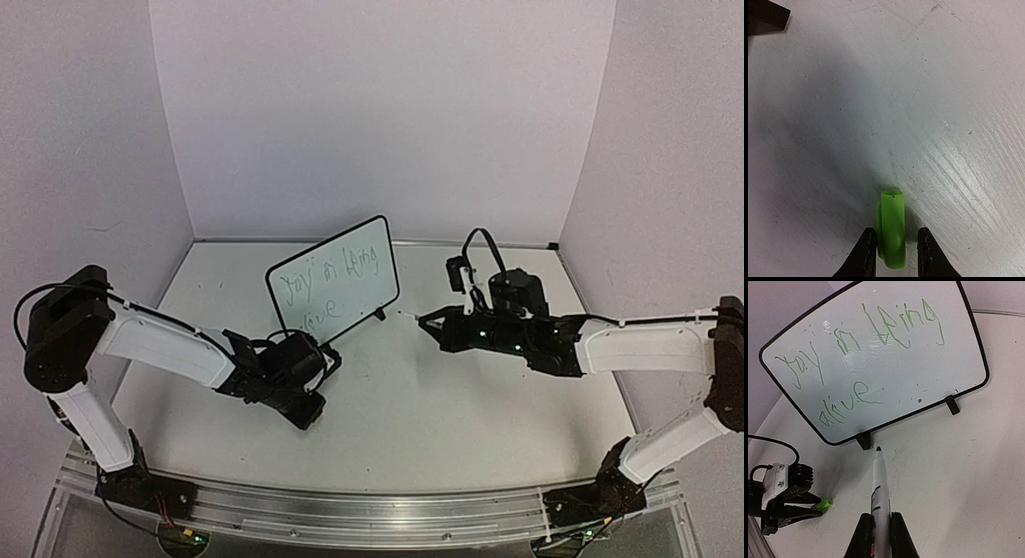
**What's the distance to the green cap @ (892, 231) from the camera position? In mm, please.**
I'd say 86 mm.

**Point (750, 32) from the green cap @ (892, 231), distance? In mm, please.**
The distance is about 142 mm.

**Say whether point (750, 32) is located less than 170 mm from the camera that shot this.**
Yes

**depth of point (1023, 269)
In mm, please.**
Roughly 93 mm.

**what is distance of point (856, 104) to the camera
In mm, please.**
Its depth is about 96 mm.

